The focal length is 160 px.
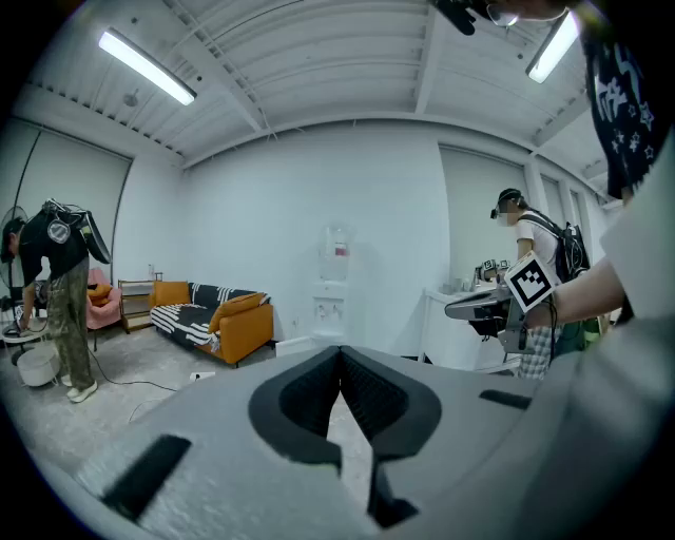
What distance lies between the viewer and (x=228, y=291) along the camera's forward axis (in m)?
1.745

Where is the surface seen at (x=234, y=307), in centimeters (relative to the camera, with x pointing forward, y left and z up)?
(114.7, 84.2, -31.3)

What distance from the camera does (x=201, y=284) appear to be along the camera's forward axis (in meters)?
1.881

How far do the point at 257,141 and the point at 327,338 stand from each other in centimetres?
265.2

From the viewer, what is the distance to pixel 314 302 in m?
1.231

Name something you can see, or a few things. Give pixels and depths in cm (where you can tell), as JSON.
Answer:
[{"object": "white water dispenser", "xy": [334, 286]}, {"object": "orange sofa", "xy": [227, 328], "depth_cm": 103.7}, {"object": "pale wall", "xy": [348, 191], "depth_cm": 154.7}]

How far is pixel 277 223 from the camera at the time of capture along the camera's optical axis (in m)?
1.681

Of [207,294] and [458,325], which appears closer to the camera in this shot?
[458,325]

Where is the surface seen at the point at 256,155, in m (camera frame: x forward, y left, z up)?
(1.765, 1.109, 1.553)

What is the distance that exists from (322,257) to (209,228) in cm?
187.4

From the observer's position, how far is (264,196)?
172.1 centimetres

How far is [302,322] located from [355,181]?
1588mm

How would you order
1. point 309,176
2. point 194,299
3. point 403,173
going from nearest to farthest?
point 403,173, point 309,176, point 194,299

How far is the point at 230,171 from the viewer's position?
1837 mm

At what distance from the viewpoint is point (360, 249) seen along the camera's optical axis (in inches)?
60.10

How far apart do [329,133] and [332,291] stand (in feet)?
6.143

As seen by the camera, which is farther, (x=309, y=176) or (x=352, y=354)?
(x=309, y=176)

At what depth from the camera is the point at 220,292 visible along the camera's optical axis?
1.755 metres
